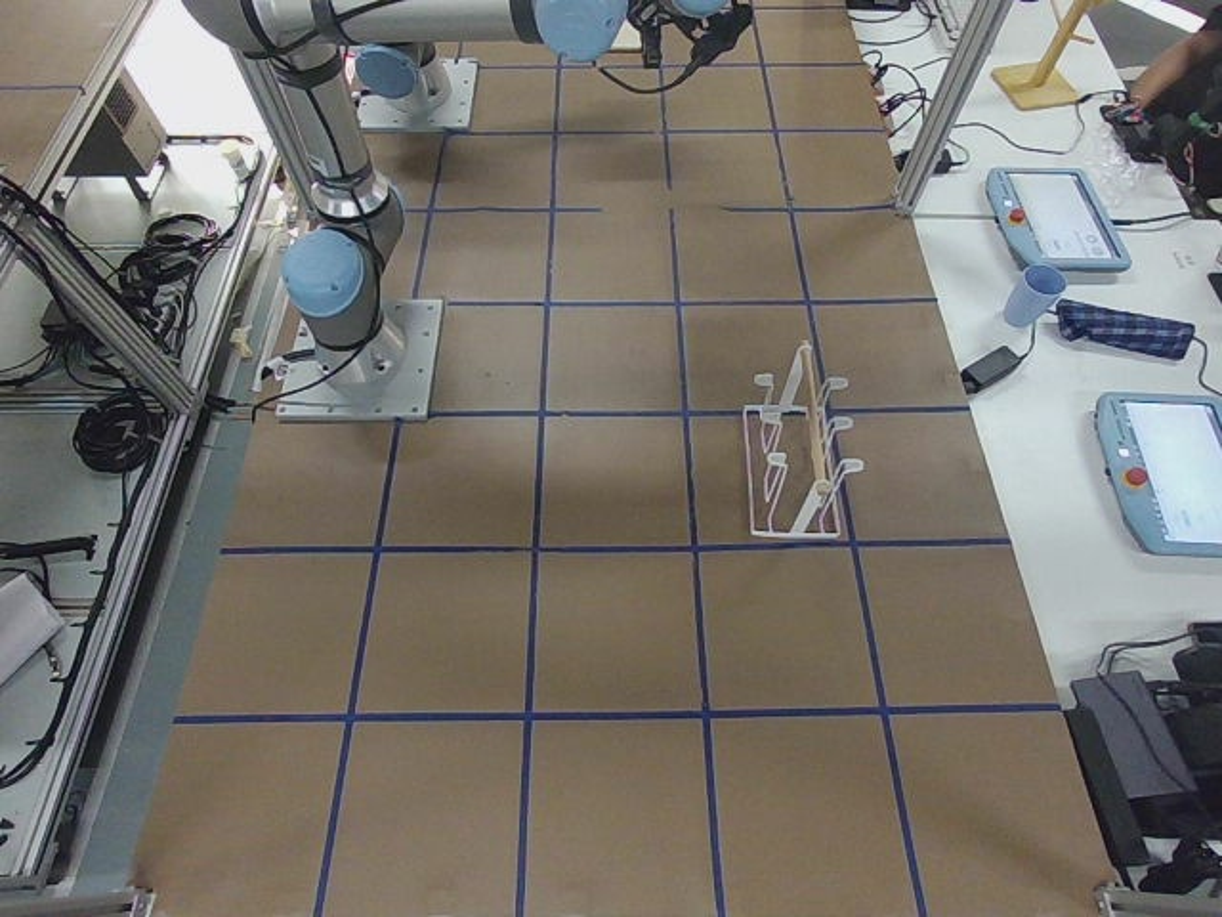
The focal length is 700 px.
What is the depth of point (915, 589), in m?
1.027
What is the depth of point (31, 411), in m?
1.961
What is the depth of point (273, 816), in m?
0.889
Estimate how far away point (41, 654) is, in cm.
161.6
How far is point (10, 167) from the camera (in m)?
1.445
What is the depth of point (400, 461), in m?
1.142
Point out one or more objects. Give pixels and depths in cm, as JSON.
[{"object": "coiled black cables", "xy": [117, 432], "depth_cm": 199.2}, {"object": "blue plaid folded umbrella", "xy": [1116, 327], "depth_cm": 130.9}, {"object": "black power adapter", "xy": [1003, 362], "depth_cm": 130.3}, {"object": "black laptop bag", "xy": [1142, 784], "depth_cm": 89.4}, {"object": "white wire cup rack", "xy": [793, 480], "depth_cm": 111.7}, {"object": "wooden stand", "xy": [1041, 83], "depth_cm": 170.5}]
